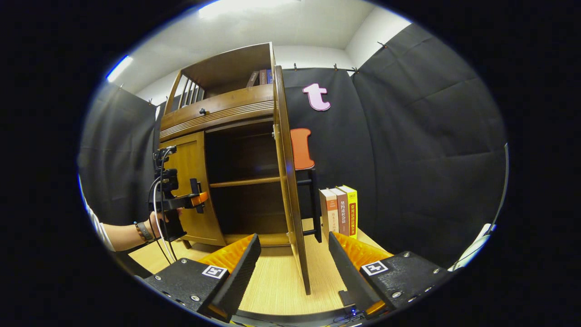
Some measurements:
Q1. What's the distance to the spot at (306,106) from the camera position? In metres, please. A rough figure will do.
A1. Around 1.04 m

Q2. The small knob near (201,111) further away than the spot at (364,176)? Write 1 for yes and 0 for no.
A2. 0

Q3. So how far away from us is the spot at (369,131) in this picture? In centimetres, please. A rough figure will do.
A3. Around 102 cm

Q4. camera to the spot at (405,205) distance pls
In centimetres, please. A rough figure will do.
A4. Around 73 cm

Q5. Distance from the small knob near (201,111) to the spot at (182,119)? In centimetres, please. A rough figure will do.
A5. Around 13 cm

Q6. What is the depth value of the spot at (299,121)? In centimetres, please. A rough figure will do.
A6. Around 104 cm

